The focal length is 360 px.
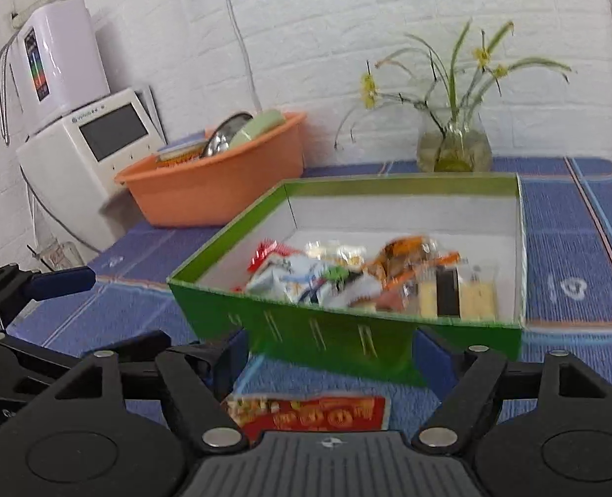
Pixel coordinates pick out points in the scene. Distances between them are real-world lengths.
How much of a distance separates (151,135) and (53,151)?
25.4 cm

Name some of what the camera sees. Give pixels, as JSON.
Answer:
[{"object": "red packet", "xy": [312, 416]}]

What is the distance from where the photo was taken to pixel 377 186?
1.288ft

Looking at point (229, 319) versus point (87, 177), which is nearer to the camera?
point (229, 319)

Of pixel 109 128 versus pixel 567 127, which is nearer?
pixel 567 127

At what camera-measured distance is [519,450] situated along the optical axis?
4.7 centimetres

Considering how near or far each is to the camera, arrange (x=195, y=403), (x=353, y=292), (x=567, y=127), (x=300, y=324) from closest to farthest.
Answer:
(x=195, y=403)
(x=300, y=324)
(x=353, y=292)
(x=567, y=127)

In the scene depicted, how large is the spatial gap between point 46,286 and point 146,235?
445 millimetres

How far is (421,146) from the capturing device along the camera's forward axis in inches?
19.53

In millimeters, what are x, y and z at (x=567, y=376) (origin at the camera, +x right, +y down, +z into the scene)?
(65, 33, 71)

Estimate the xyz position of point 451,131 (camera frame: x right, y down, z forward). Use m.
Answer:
(0.195, -0.158, 0.453)

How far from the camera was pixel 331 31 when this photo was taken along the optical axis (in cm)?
55.3

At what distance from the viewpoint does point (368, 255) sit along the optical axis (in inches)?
15.52

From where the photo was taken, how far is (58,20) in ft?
1.870

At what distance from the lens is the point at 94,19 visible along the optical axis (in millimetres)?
737

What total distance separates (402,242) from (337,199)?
0.139 m

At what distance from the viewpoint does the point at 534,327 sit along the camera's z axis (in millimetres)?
240

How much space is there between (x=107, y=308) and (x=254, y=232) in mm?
233
